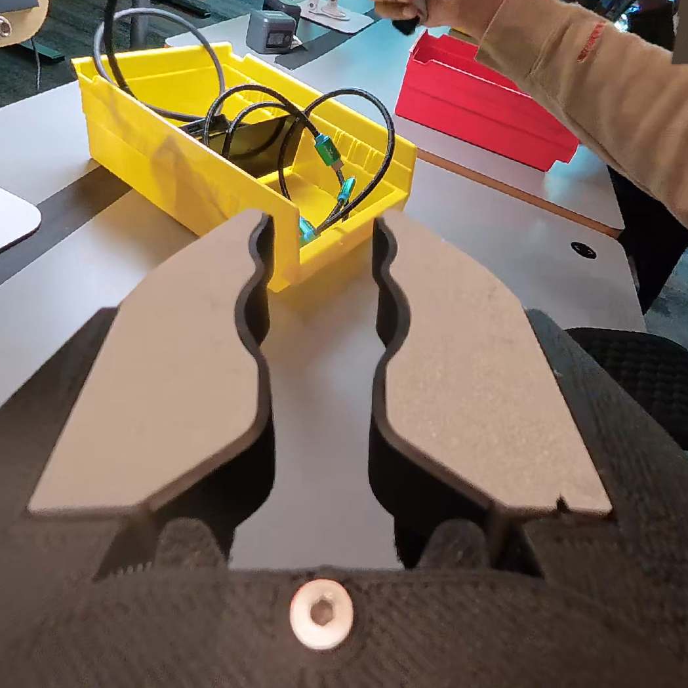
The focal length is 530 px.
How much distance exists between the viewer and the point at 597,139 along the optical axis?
0.45 meters

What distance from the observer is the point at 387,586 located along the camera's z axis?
0.06 meters

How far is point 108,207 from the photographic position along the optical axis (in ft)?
1.58

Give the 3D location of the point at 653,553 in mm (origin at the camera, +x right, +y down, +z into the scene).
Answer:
(34, 22, 65)

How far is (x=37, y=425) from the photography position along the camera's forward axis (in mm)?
74

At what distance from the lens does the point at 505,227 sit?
0.68 m

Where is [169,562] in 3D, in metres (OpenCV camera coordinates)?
(-0.019, 0.022, 0.061)

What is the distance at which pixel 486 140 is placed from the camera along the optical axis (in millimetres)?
810

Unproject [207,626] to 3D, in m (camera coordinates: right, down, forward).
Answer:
(-0.013, 0.025, 0.054)

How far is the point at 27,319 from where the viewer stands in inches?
14.89

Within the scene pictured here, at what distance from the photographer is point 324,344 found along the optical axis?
0.45 m

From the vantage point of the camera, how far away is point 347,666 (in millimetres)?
53
